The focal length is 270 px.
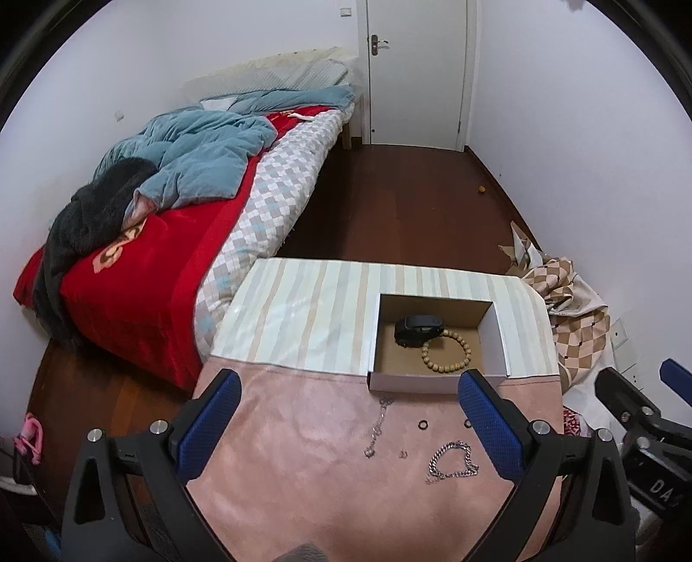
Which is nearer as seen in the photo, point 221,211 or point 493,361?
point 493,361

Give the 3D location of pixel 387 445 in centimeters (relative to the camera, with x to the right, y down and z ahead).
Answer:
(5.0, 19.1, 29.1)

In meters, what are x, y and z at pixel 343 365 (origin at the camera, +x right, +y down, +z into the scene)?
(-0.006, 0.102, 0.368)

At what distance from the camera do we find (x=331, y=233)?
49.09 inches

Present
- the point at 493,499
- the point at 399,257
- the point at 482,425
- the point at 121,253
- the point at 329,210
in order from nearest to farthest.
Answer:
1. the point at 482,425
2. the point at 493,499
3. the point at 121,253
4. the point at 399,257
5. the point at 329,210

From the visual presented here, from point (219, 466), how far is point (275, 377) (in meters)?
0.157

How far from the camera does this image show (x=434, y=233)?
1.235 meters

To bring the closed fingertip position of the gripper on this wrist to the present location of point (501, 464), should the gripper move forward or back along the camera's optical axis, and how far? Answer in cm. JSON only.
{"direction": "back", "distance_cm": 6.7}

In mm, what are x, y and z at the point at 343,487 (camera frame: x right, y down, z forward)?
(-5, 235, 258)

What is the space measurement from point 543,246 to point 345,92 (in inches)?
60.49

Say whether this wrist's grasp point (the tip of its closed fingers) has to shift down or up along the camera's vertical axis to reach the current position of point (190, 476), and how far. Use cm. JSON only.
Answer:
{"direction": "down", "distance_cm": 2.2}

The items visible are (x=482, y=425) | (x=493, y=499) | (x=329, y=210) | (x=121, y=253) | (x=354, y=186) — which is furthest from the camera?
(x=354, y=186)

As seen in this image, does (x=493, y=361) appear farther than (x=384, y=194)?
No

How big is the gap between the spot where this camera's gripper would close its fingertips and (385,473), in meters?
0.235

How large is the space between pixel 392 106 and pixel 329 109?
2.622 ft

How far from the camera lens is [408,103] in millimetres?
1713

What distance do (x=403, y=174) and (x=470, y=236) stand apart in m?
0.719

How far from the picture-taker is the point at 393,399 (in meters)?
0.331

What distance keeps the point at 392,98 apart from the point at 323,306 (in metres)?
2.069

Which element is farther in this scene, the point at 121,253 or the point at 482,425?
the point at 121,253

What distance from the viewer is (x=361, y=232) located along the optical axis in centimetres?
124.7

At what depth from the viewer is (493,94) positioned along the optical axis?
1.220 meters

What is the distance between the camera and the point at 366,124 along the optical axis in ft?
6.273

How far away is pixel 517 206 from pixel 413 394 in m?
1.424

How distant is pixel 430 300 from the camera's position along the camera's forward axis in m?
0.357

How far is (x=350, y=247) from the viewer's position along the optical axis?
117.9 cm

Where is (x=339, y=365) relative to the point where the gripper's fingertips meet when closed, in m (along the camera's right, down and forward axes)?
(-0.011, 0.067, 0.238)
